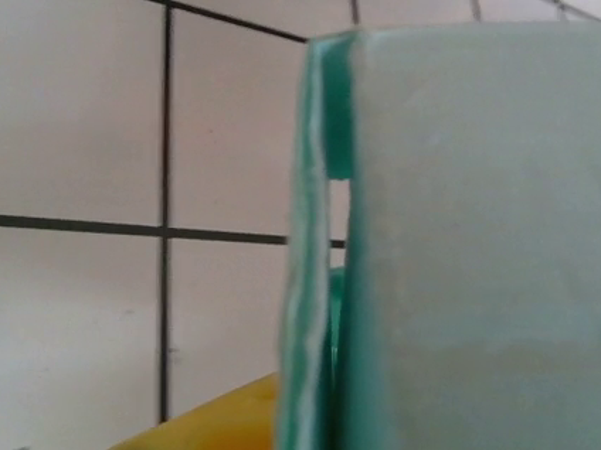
[request] Let me know whether point (x=24, y=299) is farther from the camera than 40 centimeters. Write 1 for yes and 0 for no.
[reply] 0
[request] Find the depth of point (x=197, y=181). In centimeters, please. Tell me briefly.
[reply] It's 22.0 centimeters away.
[request] From this vantage point, how far off is point (x=12, y=214), in centimeters? Tell me briefly.
[reply] Close to 18.4 centimeters.
[request] Checking: how far is point (x=24, y=299) from point (x=12, y=214), in centimeters? Tell me briefly.
[reply] My estimate is 2.8 centimeters.
[request] How far back from the lens is point (x=92, y=310), in centimeters? Tell me briefly.
[reply] That's 18.9 centimeters.
[request] Guess how far point (x=264, y=156) is from the lens. In centimeters, please. Tell me briefly.
[reply] Roughly 23.9 centimeters from the viewpoint.
